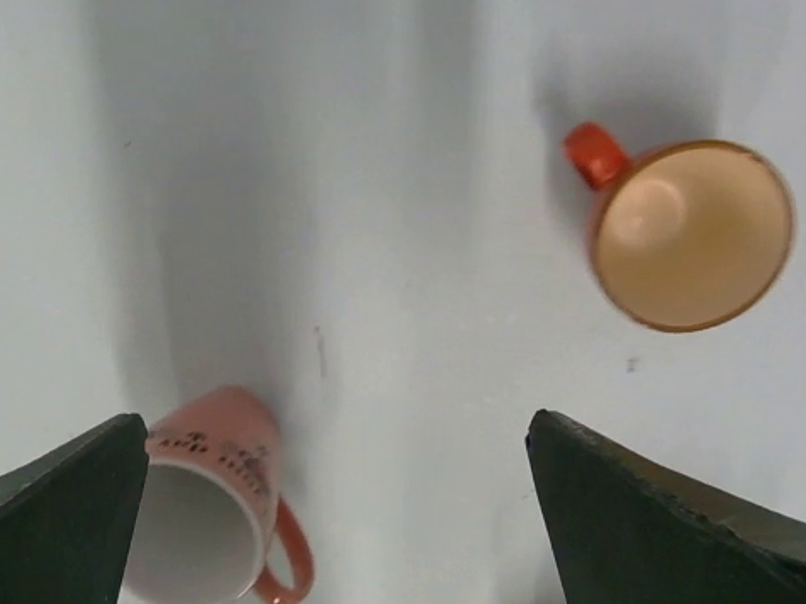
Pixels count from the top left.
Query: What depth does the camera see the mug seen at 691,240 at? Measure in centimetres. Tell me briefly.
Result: From the lens, the mug seen at 691,240 is about 26 cm away.
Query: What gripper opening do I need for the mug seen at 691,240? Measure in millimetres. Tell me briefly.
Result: To grasp the mug seen at 691,240, the gripper must open about 66 mm.
